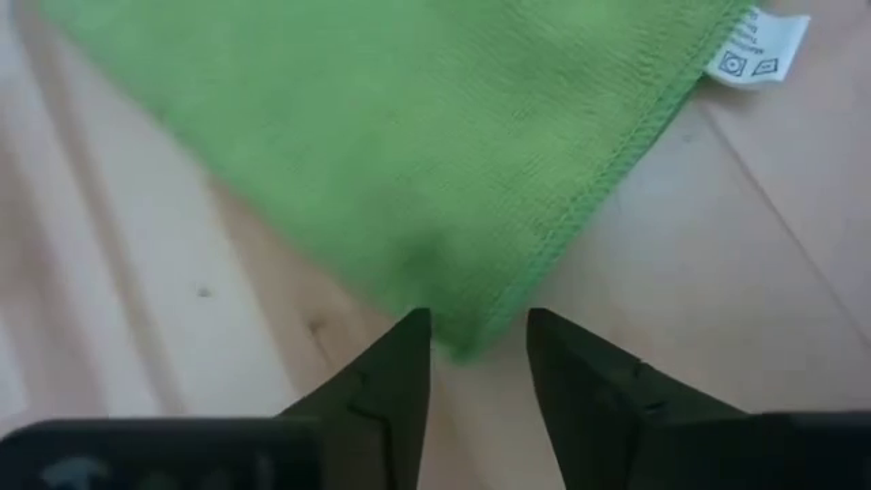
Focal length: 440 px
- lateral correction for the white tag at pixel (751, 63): right
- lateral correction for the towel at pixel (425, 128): left
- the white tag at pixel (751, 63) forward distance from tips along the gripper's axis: 2 cm
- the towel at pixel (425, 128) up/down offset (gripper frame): up 4 cm
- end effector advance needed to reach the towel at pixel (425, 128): 3 cm
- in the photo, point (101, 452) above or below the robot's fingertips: below
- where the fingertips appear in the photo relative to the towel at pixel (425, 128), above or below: below
